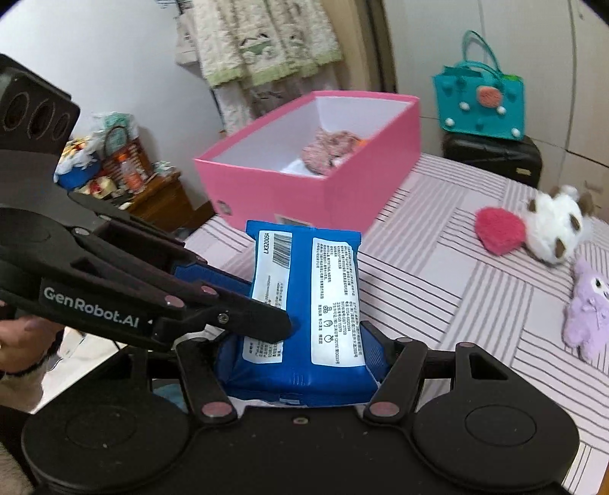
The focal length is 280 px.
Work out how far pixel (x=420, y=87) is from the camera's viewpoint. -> It's about 83.9 cm away.
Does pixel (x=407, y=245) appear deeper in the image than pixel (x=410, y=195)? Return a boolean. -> False
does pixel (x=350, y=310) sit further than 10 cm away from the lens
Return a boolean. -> True
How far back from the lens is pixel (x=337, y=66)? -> Close to 104.9 cm.
